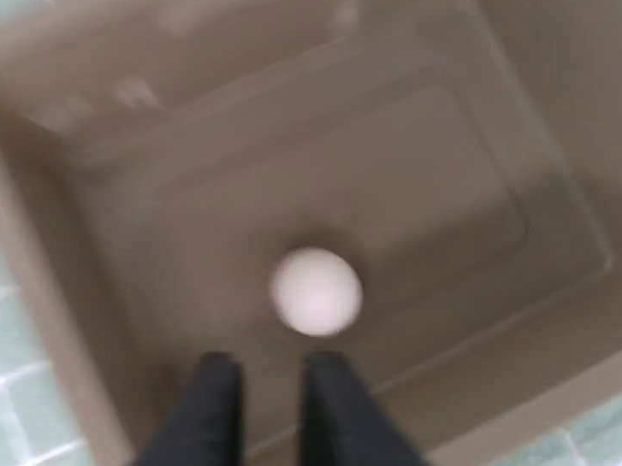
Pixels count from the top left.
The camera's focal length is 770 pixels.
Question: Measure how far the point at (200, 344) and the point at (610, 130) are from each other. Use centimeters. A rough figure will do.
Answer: Around 22 cm

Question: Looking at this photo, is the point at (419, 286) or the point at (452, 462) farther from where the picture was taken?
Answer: The point at (419, 286)

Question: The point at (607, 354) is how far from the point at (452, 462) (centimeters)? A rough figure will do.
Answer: Around 8 cm

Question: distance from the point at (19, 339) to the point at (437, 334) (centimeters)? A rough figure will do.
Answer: Around 20 cm

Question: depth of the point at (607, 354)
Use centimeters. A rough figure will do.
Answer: Around 32 cm

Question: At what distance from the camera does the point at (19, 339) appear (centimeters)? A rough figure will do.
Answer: Around 34 cm

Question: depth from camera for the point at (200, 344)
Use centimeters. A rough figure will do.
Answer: Around 36 cm

